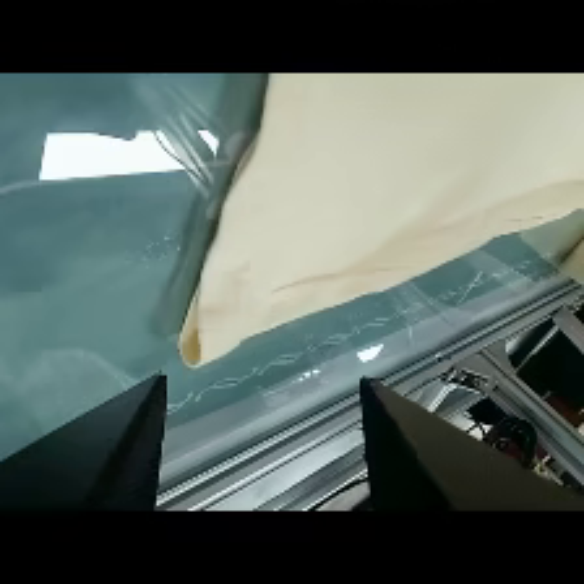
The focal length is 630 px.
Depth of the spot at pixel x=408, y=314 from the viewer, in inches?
14.5

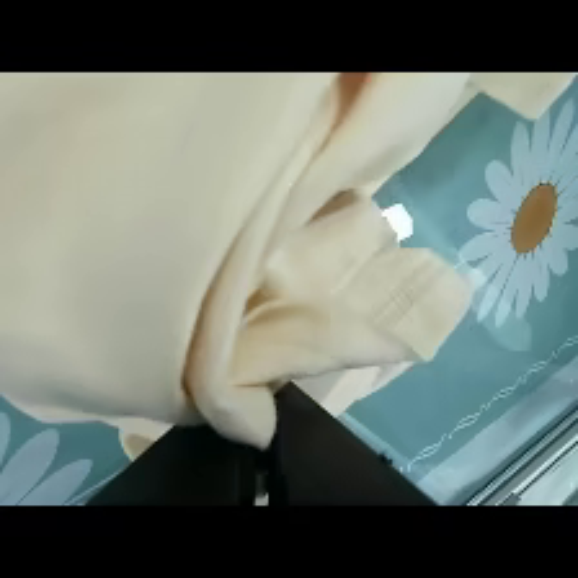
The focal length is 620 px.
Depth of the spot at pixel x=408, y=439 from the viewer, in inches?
13.4

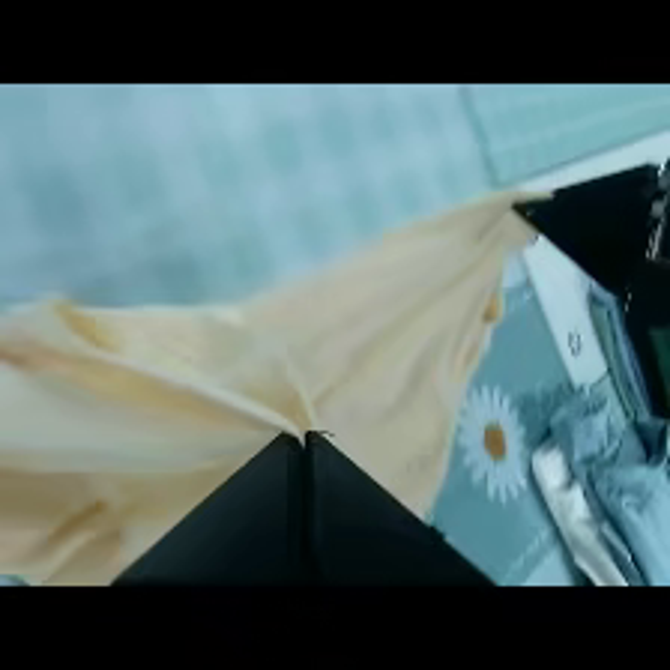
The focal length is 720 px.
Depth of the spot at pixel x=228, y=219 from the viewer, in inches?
24.0

